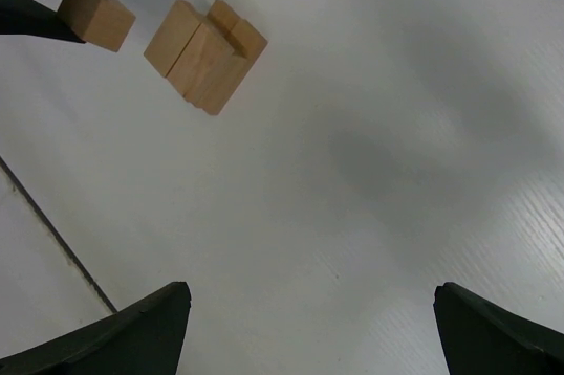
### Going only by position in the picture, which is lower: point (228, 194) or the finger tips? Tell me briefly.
The finger tips are lower in the picture.

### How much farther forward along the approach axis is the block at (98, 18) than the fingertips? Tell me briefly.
Approx. 15.2 cm.

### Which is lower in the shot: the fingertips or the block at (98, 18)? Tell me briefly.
In the shot, the fingertips appear lower than the block at (98, 18).

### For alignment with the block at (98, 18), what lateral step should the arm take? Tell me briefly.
11.5 cm left, roughly.

